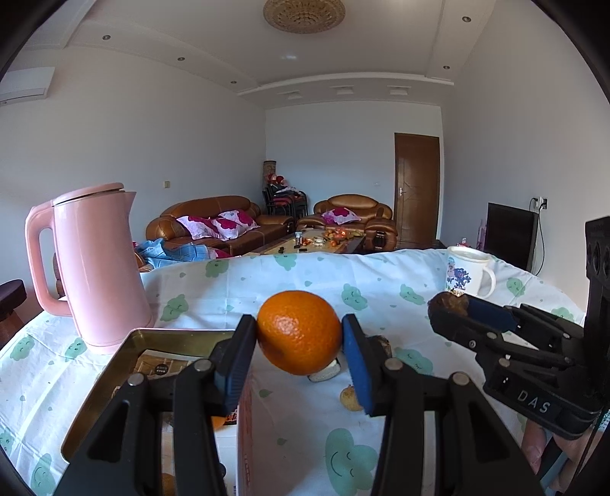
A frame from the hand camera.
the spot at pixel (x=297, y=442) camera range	0.156 m
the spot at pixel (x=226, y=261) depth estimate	0.435 m
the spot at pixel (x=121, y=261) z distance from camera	0.253 m
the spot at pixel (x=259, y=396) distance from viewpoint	0.209 m
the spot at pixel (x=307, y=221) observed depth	3.561 m
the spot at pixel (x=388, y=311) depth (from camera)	0.372 m
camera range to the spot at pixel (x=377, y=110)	3.576 m
